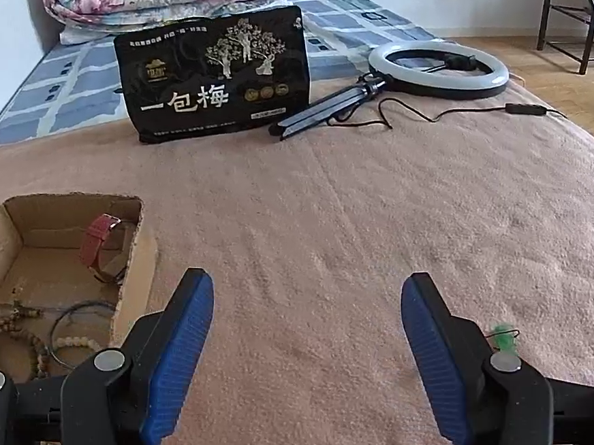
Question: Measure longest side of the black snack bag at (218, 84).
Answer: 24.1 centimetres

Question: Say how far the black snack bag at (218, 84) is from the pink blanket at (337, 207).
Answer: 22.3 centimetres

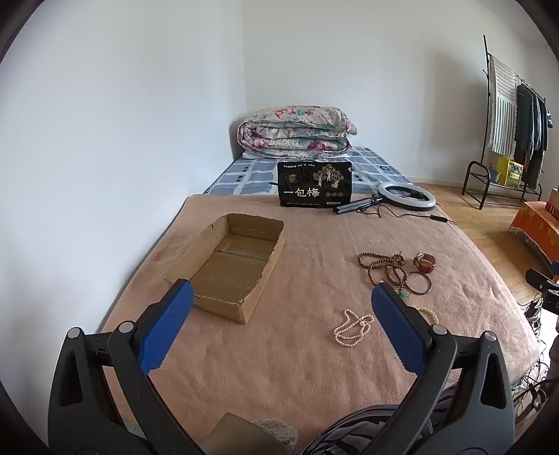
Question: Say how far the empty cardboard box at (231, 266) is from the black snack bag at (314, 188).
Answer: 36.6 centimetres

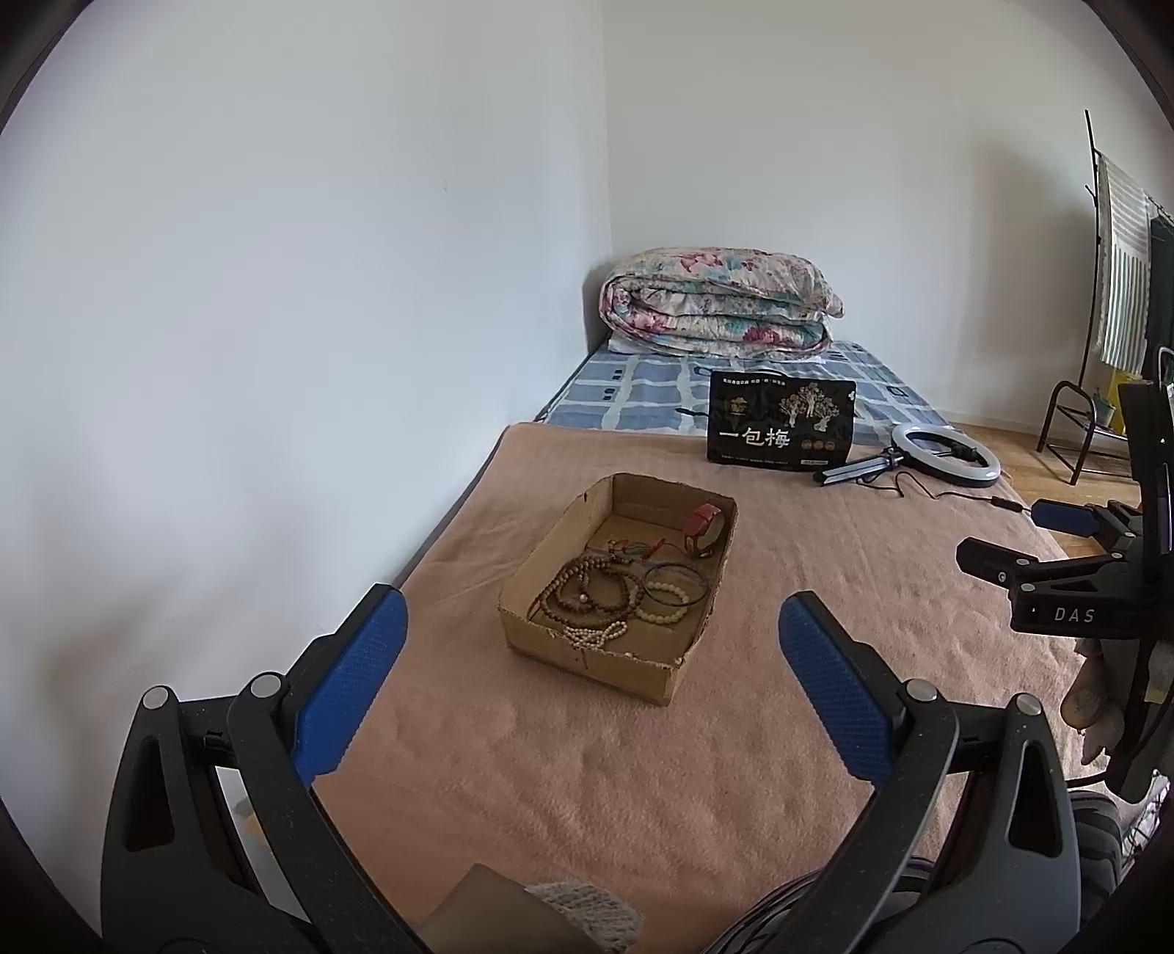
Question: Say how far the red watch at (703, 523) is from the shallow cardboard box at (588, 654).
Answer: 20.9 centimetres

